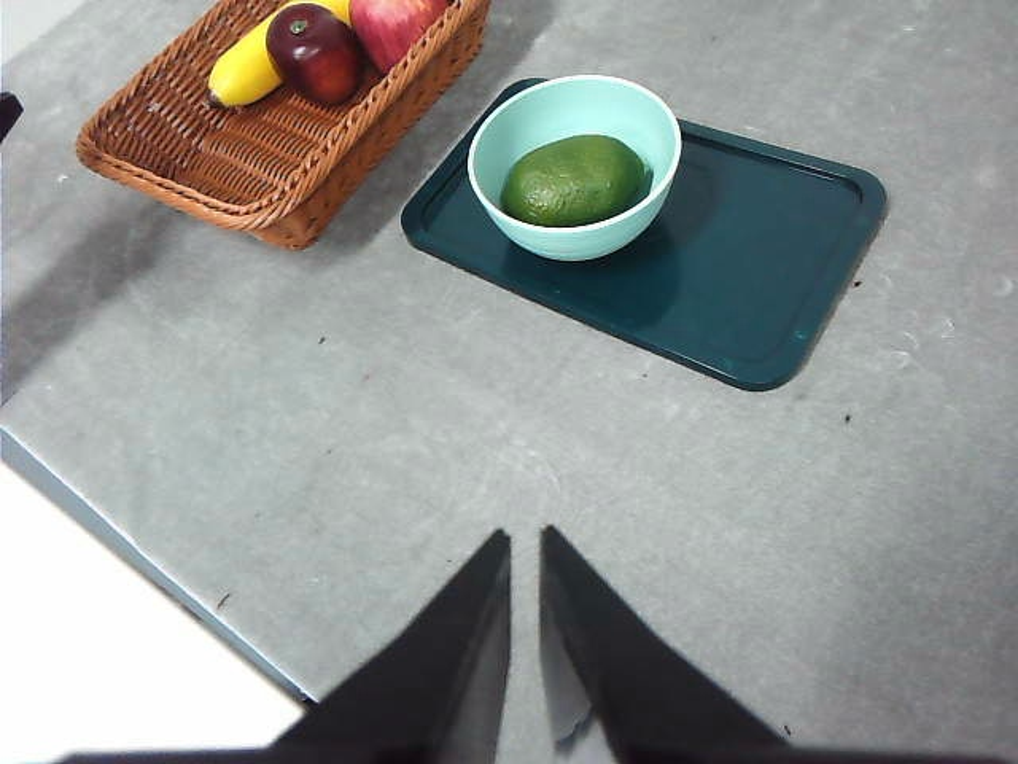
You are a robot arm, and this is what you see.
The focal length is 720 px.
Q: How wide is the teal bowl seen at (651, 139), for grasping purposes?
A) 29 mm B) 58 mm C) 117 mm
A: C
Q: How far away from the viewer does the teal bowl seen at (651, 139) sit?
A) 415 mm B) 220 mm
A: A
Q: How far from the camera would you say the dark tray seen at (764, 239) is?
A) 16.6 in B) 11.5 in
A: A
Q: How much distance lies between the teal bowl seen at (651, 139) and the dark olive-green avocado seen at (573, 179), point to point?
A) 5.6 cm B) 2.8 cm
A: A
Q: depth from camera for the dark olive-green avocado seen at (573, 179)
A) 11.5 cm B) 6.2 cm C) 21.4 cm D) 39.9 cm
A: D
